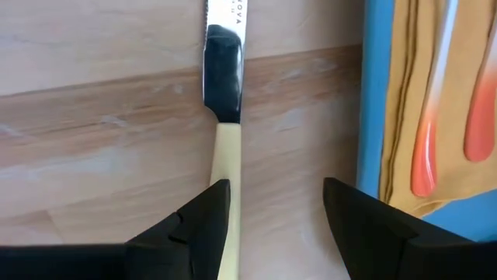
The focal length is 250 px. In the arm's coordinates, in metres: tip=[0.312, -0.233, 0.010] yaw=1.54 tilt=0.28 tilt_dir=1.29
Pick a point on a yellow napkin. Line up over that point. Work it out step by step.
Yellow napkin: at (467, 177)
Going straight down, the gripper lands at: (260, 165)
Gap right in the image ≈ 0.136 m
Gap up in the image ≈ -0.024 m
Image right, in the arm's axes = (cos(yaw), sin(yaw)) = (cos(1.54), sin(1.54)) = (0.031, 1.000)
Image up, in the arm's axes = (-sin(yaw), cos(yaw)) = (-1.000, 0.031)
Move = gap right × image right + gap up × image up = 0.136 × (0.031, 1.000) + (-0.024) × (-1.000, 0.031) = (0.028, 0.135) m
Goal = tip + move = (0.312, -0.233) + (0.028, 0.135) = (0.340, -0.098) m
Distance to move = √(0.028² + 0.135²) = 0.138 m
Lined up before moving (within 0.02 m)? 0.138 ≥ 0.02, so no
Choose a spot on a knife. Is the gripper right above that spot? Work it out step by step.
Knife: at (225, 11)
Going straight down, the gripper lands at: (260, 165)
Gap right in the image ≈ -0.015 m
Gap up in the image ≈ 0.069 m
Image right, in the arm's axes = (cos(yaw), sin(yaw)) = (cos(1.54), sin(1.54)) = (0.031, 1.000)
Image up, in the arm's axes = (-sin(yaw), cos(yaw)) = (-1.000, 0.031)
Move = gap right × image right + gap up × image up = -0.015 × (0.031, 1.000) + 0.069 × (-1.000, 0.031) = (-0.069, -0.013) m
Goal = tip + move = (0.312, -0.233) + (-0.069, -0.013) = (0.243, -0.246) m
Distance to move = √((-0.069)² + (-0.013)²) = 0.070 m
Lined up (within 0.02 m)? 0.070 ≥ 0.02, so no
